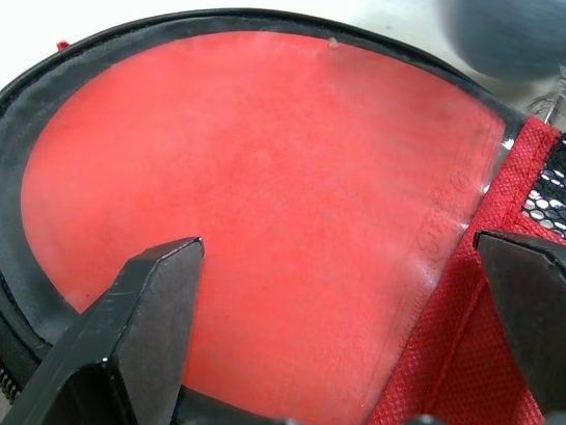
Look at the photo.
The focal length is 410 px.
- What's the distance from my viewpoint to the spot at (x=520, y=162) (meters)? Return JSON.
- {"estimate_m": 0.130}
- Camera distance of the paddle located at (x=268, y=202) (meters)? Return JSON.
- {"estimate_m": 0.124}
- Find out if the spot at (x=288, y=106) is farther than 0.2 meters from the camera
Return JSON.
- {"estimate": false}
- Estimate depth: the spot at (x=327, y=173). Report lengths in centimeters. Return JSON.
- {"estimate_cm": 13.3}
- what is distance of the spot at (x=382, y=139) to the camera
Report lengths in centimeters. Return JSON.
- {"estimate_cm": 14.3}
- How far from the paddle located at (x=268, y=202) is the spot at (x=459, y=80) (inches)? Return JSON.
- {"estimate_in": 3.8}
